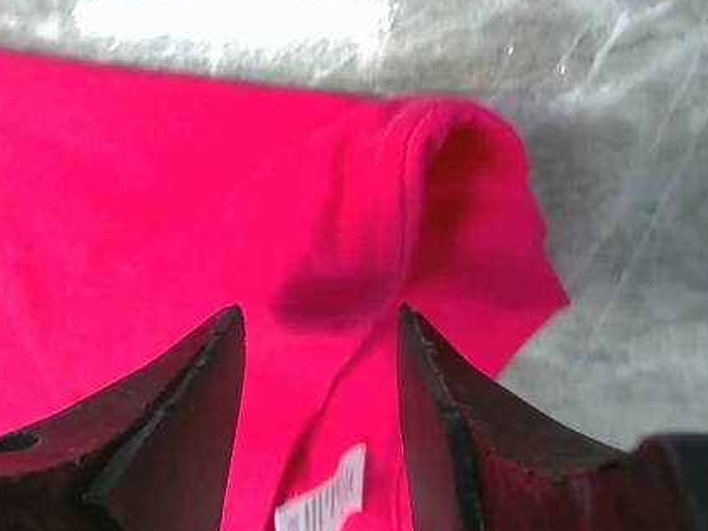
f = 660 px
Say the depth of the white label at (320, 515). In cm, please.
18.7 cm.
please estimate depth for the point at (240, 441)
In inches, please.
8.2 in.
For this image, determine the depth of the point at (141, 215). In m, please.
0.190 m.
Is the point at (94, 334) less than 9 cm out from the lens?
Nope.
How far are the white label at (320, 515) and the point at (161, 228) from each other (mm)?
93 mm.
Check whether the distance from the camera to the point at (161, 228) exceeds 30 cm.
Nope.
